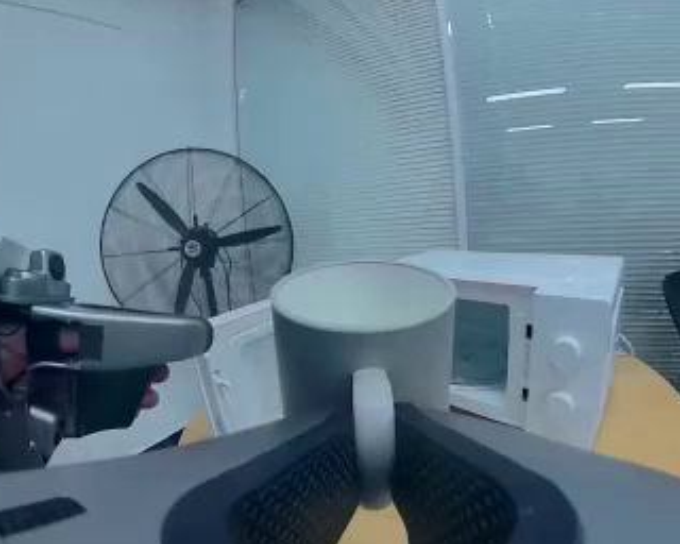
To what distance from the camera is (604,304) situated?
0.998 ft

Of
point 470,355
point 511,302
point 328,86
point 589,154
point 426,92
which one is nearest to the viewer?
point 511,302

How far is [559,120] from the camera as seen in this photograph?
32.09 inches

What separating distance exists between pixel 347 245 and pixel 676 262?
122.6 cm

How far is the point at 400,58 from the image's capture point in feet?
3.464

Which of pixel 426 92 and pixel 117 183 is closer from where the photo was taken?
pixel 426 92

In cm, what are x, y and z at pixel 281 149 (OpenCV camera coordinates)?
(-29.0, -58.6, 148.4)

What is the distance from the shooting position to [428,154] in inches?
42.49

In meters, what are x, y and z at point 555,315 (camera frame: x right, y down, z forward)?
(0.270, 0.059, 0.352)

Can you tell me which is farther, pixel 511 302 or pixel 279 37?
pixel 279 37

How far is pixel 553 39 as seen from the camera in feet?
2.480

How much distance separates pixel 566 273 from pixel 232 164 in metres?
1.252

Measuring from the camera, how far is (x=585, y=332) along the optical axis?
0.325 metres

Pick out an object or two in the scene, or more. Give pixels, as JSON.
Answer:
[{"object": "cup", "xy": [360, 326]}]

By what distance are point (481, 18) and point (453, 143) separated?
1.565 feet

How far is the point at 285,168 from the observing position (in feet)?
4.885

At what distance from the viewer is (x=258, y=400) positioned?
44.0cm

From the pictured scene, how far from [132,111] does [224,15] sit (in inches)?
32.25
